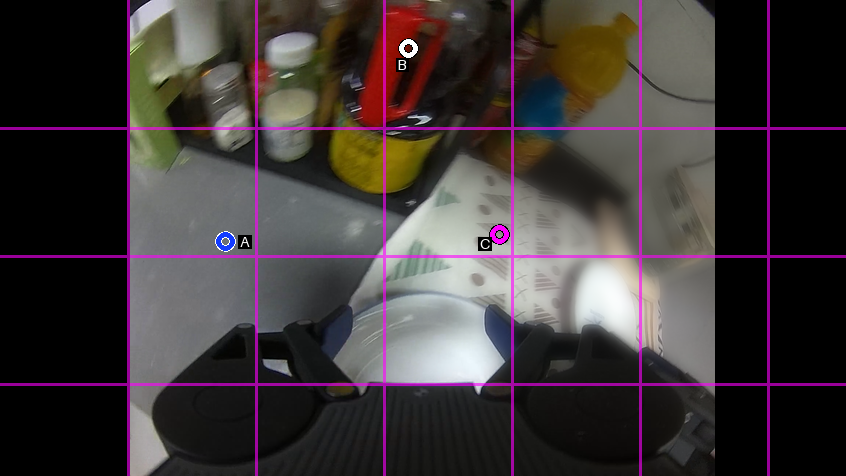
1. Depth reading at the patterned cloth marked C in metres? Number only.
0.320
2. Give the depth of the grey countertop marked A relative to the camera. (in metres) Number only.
0.217
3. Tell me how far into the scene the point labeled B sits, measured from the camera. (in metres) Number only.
0.133
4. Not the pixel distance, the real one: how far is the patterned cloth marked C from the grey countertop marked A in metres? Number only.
0.304
